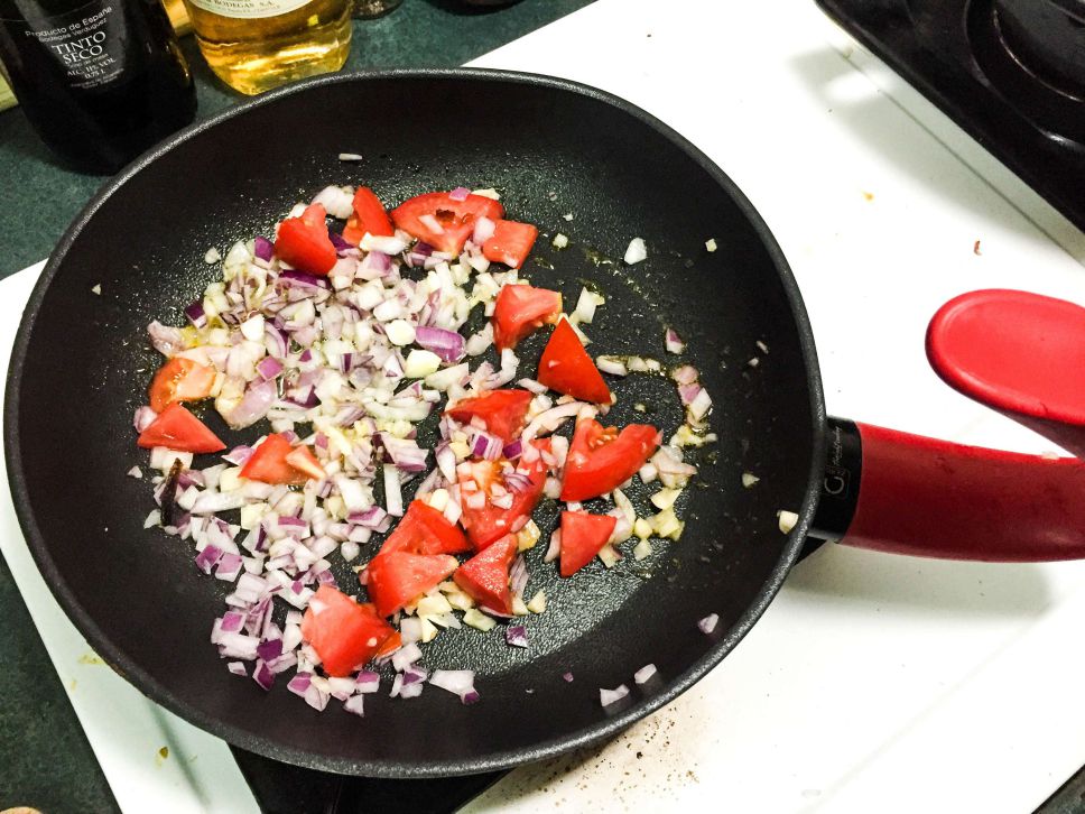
straight-line distance the nonstick pan surface near (643, 299) to point (917, 456):
12.0 centimetres
straight-line distance the diced tomato chunk near (444, 218) to point (124, 51):
12.5 centimetres
straight-line distance point (809, 696) to point (1034, 151):
21.2 centimetres
